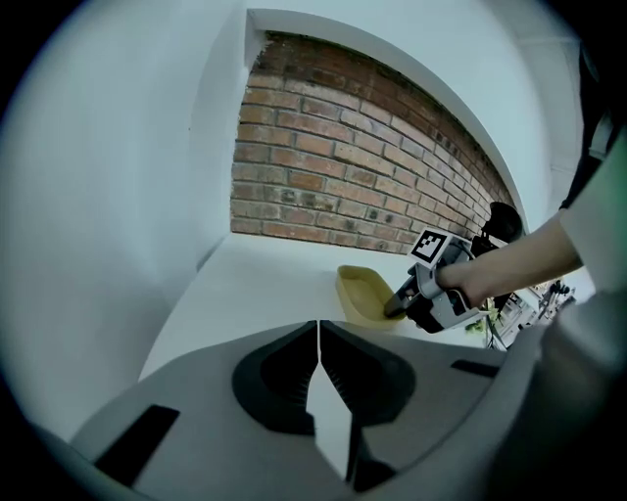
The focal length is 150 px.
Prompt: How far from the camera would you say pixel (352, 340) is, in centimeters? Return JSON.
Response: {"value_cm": 7.4}

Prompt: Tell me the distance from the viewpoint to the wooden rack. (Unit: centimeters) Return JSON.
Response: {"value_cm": null}

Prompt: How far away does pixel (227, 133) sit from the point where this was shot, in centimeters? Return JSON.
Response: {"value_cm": 30.2}

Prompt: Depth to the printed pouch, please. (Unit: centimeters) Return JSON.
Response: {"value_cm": null}

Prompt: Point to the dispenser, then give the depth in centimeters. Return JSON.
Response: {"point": null, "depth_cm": null}

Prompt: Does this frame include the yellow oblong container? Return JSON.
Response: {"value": true}

